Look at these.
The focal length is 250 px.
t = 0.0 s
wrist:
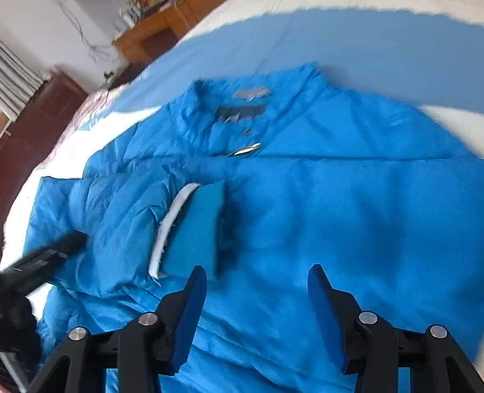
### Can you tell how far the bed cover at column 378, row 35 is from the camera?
10.8 inches

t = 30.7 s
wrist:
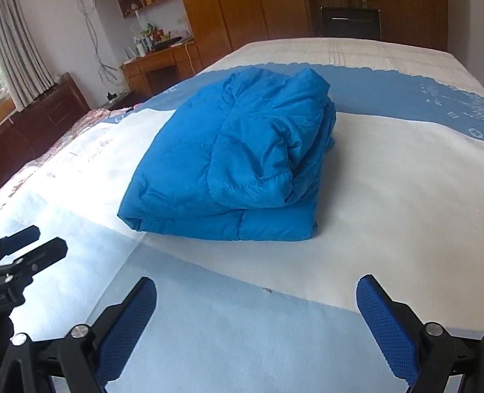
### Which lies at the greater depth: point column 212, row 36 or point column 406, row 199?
point column 212, row 36

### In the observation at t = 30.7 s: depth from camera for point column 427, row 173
10.7 inches

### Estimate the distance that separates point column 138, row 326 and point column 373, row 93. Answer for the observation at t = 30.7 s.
22.5 inches

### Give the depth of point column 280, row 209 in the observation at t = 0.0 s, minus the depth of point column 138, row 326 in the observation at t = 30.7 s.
3.7 inches

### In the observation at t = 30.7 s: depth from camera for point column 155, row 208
9.4 inches

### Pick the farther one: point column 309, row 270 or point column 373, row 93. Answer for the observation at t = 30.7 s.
point column 373, row 93

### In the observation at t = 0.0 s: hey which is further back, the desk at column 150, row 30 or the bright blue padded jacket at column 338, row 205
the desk

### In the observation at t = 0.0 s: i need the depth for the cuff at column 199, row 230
7.2 inches

